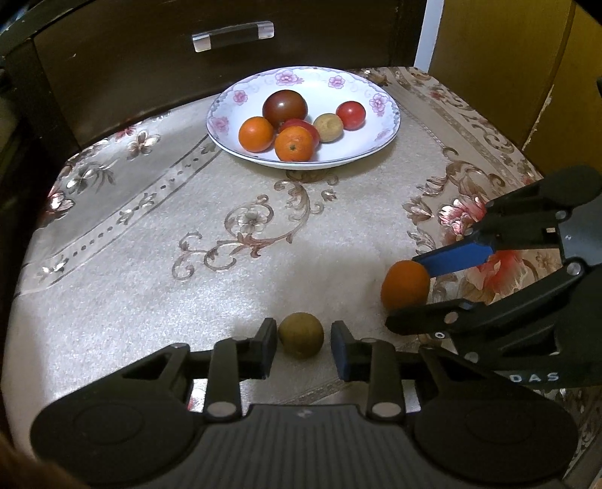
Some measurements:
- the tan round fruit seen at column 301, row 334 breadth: 0.9 in
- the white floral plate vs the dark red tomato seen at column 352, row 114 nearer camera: the dark red tomato
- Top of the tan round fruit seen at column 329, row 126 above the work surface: 1.3 in
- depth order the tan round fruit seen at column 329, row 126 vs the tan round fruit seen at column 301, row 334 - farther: the tan round fruit seen at column 329, row 126
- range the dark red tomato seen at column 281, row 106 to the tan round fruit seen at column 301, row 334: 7.6 in
